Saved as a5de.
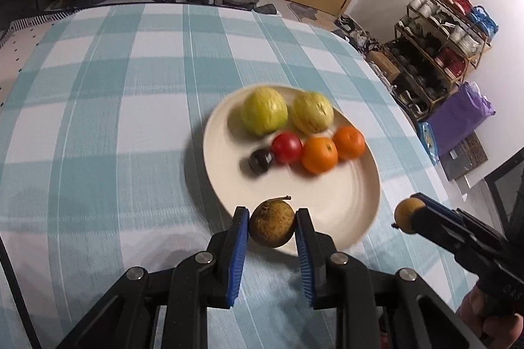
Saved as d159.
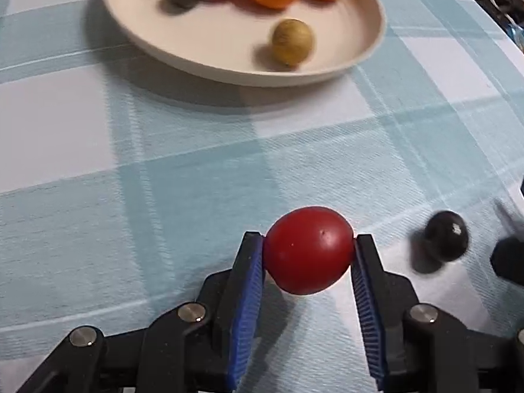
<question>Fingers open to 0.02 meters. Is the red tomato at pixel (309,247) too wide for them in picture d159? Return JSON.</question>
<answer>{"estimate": true}</answer>
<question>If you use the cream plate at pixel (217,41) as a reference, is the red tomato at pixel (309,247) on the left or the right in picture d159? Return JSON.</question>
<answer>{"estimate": "right"}</answer>
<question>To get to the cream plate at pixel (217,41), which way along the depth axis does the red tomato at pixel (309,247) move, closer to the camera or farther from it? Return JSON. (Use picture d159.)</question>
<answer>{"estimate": "farther"}</answer>
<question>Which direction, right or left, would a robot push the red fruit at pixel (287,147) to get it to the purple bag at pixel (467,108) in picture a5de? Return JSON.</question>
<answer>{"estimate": "right"}</answer>
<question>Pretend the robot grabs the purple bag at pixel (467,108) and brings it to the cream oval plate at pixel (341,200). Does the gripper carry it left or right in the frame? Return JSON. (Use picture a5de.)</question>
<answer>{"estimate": "left"}</answer>
